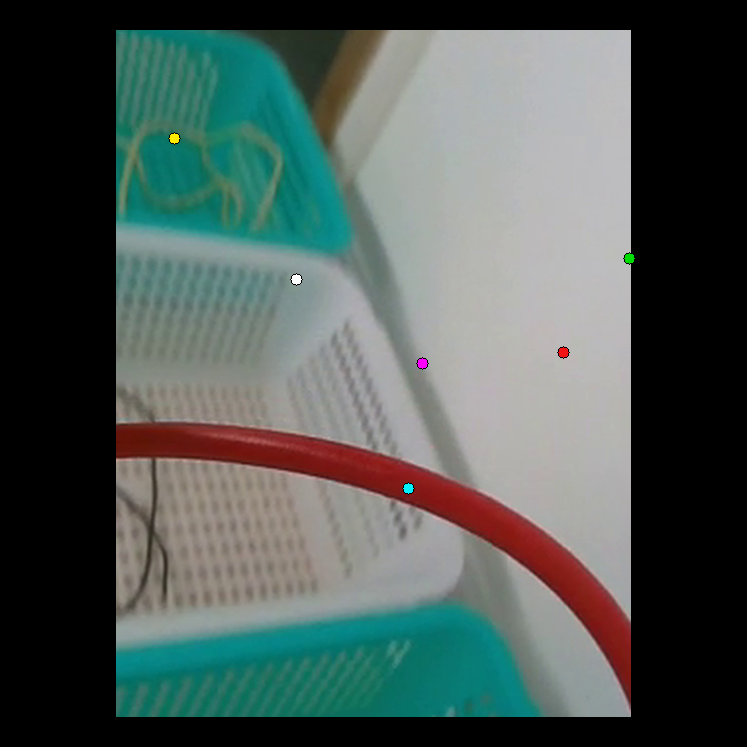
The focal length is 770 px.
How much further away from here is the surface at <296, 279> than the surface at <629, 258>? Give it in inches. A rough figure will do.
4 inches
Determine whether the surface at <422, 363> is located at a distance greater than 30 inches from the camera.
no
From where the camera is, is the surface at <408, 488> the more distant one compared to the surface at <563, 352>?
no
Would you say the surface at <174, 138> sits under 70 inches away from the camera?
yes
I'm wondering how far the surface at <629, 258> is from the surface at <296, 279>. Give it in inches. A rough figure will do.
9 inches
